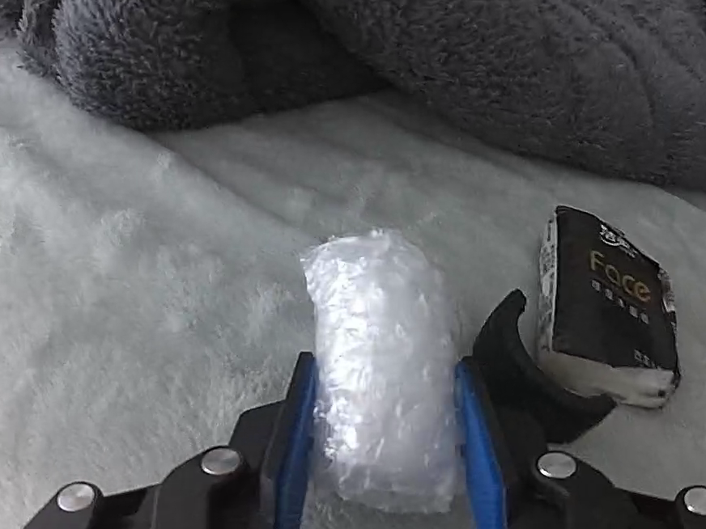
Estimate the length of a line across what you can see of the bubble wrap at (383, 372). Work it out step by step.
Actual span ≈ 3.0 cm
Edges: (319, 376), (453, 368)
Span in pixels = √((453 − 319)² + (376 − 368)²) = 134 px
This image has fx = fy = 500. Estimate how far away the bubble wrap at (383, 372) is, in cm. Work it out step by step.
Depth = focal length × actual span ÷ span in pixels = 500 × 3.0 ÷ 134 = 11.2 cm
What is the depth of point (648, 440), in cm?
13.9
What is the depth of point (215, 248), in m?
0.147
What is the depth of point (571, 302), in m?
0.154
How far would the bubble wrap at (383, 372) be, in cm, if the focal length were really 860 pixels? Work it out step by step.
Depth = focal length × actual span ÷ span in pixels = 860 × 3.0 ÷ 134 = 19.3 cm
